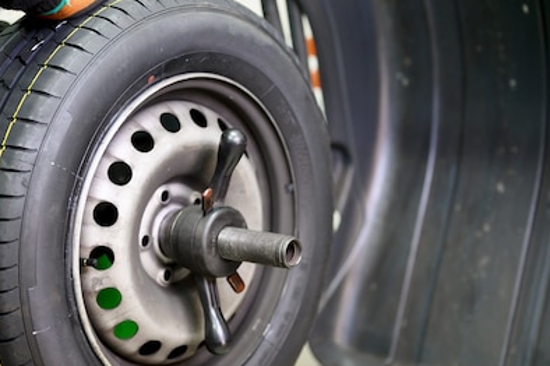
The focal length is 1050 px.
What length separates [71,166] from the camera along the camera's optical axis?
1246mm

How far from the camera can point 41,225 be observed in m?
1.22

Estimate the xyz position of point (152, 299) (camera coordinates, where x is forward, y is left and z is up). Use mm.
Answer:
(1403, 165, -157)

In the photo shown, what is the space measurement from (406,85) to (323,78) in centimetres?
18

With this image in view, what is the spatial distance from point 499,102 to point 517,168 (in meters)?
0.13

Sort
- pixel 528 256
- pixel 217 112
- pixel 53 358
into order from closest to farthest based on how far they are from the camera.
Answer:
1. pixel 53 358
2. pixel 217 112
3. pixel 528 256

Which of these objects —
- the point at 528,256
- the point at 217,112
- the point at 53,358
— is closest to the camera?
the point at 53,358

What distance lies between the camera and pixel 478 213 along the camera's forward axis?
2.14m

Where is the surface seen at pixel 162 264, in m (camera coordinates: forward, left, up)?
(1.42, 0.15, -0.11)

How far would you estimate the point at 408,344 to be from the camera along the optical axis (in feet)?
6.97

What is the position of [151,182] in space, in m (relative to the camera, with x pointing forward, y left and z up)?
(1.38, 0.16, 0.00)

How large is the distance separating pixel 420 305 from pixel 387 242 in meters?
0.15

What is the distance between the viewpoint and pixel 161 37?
51.9 inches

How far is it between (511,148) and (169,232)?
0.94 meters

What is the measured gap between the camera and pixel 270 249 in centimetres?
131

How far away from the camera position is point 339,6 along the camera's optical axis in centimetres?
210

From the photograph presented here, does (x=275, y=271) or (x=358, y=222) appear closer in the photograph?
(x=275, y=271)

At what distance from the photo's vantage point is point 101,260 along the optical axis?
139cm

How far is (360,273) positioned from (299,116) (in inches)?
28.8

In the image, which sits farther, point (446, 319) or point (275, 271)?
point (446, 319)

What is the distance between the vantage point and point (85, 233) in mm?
1310

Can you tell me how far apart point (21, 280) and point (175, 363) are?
0.35 meters

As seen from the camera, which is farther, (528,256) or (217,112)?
(528,256)
